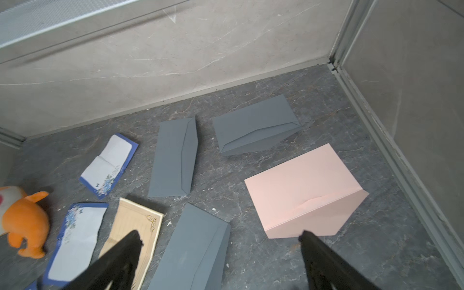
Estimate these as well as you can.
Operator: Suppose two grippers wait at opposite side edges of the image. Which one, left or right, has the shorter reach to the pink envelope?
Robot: right
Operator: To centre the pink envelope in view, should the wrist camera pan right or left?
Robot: right
